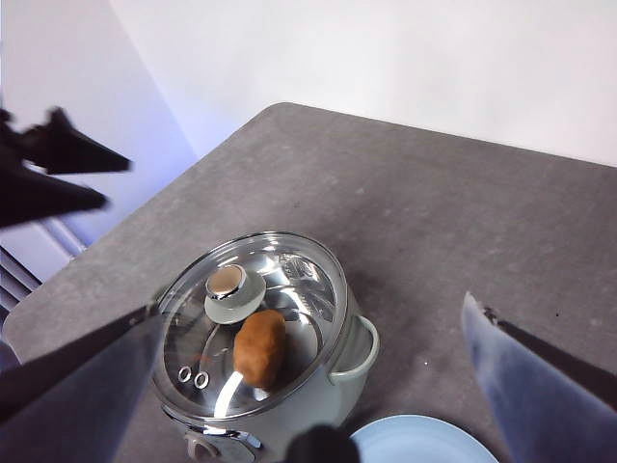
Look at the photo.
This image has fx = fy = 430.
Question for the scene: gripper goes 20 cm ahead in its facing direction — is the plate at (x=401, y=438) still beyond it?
yep
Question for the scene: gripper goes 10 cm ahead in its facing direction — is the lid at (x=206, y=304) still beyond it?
yep
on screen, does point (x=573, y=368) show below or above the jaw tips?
below
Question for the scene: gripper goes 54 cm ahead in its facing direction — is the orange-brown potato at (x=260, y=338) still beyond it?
nope
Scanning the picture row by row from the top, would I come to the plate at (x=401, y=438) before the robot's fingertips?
nope
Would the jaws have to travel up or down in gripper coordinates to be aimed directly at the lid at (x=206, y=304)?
down
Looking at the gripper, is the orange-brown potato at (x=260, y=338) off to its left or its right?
left
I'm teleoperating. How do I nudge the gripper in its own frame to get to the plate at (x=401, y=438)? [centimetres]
9.2 cm right, 30.7 cm down, 24.1 cm forward
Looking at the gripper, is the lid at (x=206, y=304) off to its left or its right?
left
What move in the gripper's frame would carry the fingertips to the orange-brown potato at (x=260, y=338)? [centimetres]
6.2 cm left, 22.1 cm down, 30.2 cm forward
